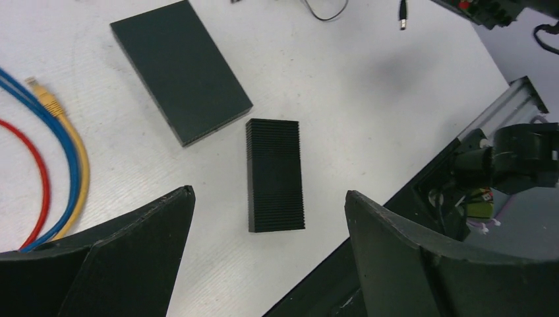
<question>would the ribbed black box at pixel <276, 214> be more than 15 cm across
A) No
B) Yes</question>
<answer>A</answer>
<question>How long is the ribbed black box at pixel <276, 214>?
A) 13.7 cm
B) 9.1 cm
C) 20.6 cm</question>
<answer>A</answer>
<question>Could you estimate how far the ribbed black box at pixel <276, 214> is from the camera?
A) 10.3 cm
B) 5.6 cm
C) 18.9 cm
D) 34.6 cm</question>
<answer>D</answer>
